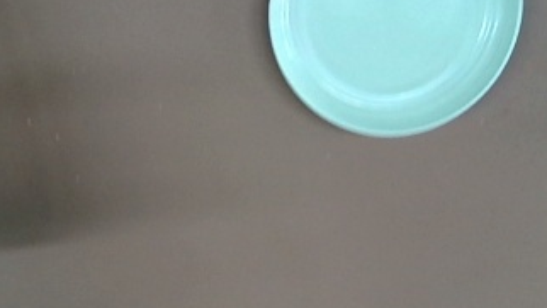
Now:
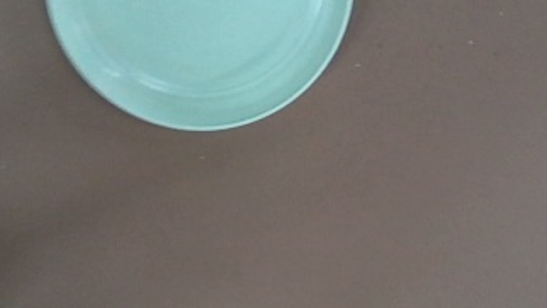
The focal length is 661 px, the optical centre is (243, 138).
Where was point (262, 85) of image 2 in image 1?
[404, 110]
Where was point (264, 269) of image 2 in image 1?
[337, 275]
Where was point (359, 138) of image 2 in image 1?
[461, 184]
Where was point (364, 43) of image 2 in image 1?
[494, 105]
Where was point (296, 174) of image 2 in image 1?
[398, 198]
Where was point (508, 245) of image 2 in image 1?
out of view
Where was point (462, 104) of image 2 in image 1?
out of view
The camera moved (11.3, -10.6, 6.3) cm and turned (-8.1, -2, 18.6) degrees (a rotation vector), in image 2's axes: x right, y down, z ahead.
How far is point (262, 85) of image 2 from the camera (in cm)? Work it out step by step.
Same point in image 1: (404, 110)
Lens distortion: small
Without the rotation = (404, 110) rotated by (8.1, 2, -18.6) degrees = (399, -40)
Disparity in x = 399 - 262 = 137 px
Pixels from centre = 399 - 243 = 156 px
Depth = (focal length * move right - pixels from centre * move ahead) / disparity = (661 * 11.3 - 156 * 6.3) / 137 = (7469.3 - 982.8) / 137 = 6486.5 / 137 = 47.3 cm
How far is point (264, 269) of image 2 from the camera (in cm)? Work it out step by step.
Same point in image 1: (337, 275)
Lens distortion: small
Without the rotation = (337, 275) rotated by (8.1, 2, -18.6) degrees = (382, 142)
Disparity in y = 142 - 269 = -127 px
Pixels from centre = 142 - 138 = 4 px
Depth = (focal length * move down - pixels from centre * move ahead) / disparity = (661 * (-10.6) - 4 * 6.3) / (-127) = (-7006.6 - 25.2) / (-127) = -7031.8 / (-127) = 55.4 cm
